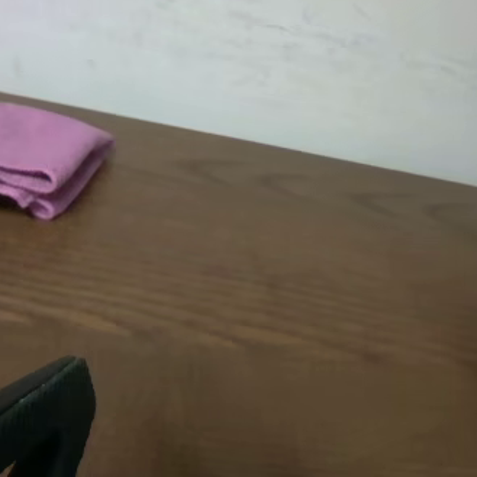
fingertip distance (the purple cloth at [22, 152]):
36.4 cm
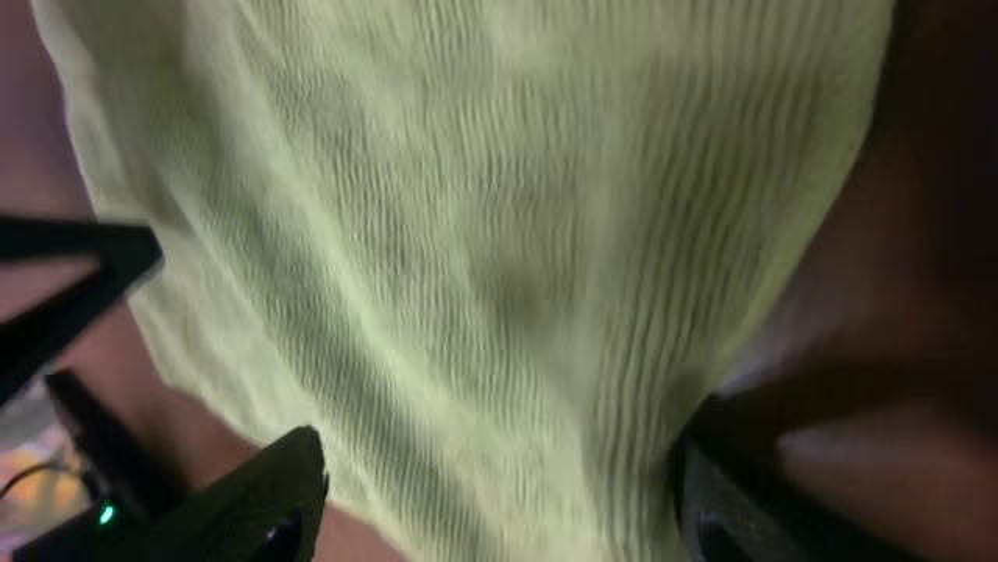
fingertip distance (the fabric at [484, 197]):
5.1 cm
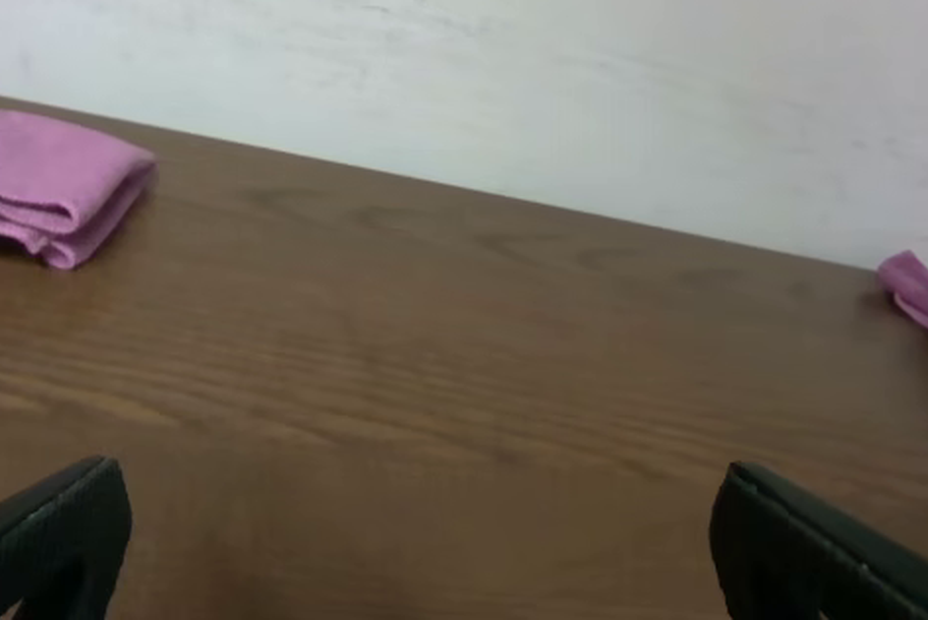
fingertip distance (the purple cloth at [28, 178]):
36.6 cm
